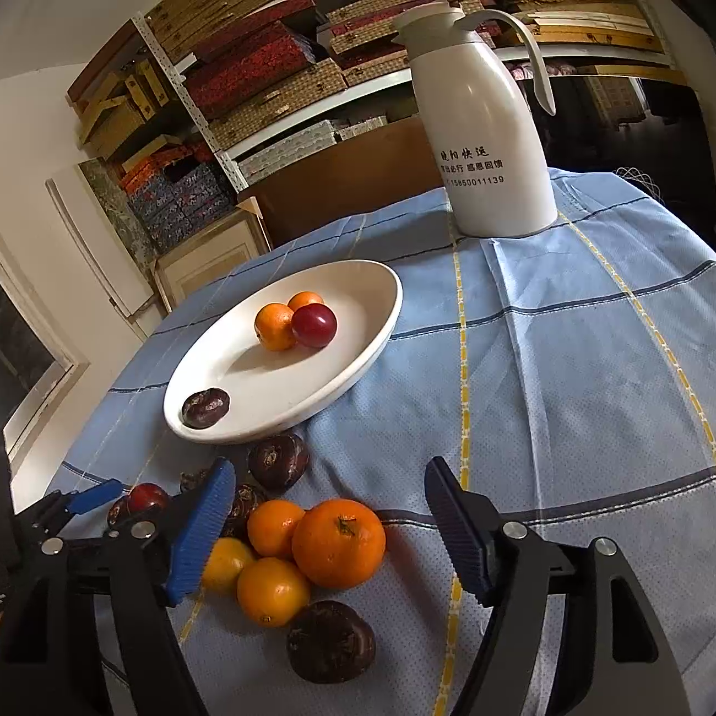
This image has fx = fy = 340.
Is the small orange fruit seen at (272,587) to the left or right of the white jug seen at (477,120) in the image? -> left
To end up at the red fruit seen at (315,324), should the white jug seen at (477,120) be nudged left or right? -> left
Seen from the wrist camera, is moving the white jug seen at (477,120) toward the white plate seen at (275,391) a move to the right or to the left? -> left
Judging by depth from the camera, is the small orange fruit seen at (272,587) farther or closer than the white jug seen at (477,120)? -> closer
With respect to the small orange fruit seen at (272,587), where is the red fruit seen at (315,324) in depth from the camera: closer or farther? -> farther
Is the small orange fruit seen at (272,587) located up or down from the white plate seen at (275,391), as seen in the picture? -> down
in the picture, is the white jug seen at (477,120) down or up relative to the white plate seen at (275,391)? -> up
